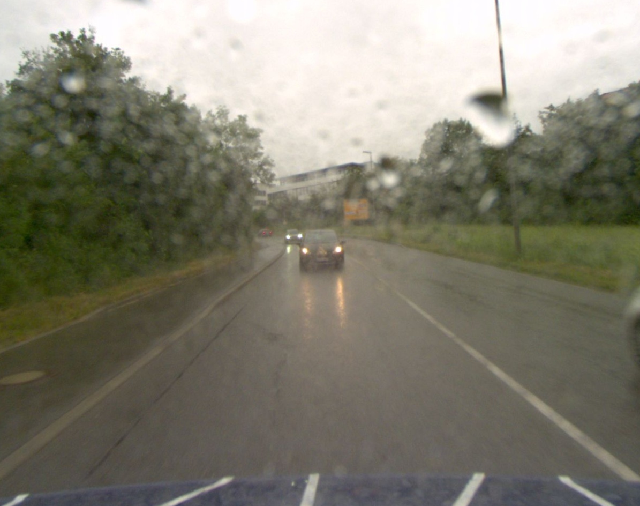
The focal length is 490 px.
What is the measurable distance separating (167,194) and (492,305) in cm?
1270

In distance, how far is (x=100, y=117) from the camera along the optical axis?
15.2m

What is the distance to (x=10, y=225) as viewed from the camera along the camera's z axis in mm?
9472

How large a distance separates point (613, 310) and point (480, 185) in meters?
47.8

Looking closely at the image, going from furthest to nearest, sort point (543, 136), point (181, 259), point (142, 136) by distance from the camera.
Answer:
1. point (543, 136)
2. point (181, 259)
3. point (142, 136)

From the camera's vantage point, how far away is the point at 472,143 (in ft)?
209

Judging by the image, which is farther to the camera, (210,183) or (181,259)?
(210,183)

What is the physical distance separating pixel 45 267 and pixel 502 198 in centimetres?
4490

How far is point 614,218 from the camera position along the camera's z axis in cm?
3295

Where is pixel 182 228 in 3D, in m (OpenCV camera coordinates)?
(-6.33, -1.15, 22.36)

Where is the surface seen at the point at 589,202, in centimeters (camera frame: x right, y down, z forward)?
(1881, -357, 3417)

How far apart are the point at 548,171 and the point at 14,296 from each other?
41959 mm

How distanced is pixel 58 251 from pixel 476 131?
209ft

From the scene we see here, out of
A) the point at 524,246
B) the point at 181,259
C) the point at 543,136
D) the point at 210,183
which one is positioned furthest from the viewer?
the point at 543,136

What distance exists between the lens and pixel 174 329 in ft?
27.0

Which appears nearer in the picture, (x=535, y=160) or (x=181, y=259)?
(x=181, y=259)

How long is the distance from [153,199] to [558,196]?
3054cm

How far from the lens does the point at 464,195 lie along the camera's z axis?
5641 cm

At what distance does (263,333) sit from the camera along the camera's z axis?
7756mm

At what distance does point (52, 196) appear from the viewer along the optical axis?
1144cm

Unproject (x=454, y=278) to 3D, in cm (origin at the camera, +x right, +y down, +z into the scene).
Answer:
(396, 74, 1446)

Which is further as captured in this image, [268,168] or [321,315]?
[268,168]

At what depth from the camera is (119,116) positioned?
1597cm
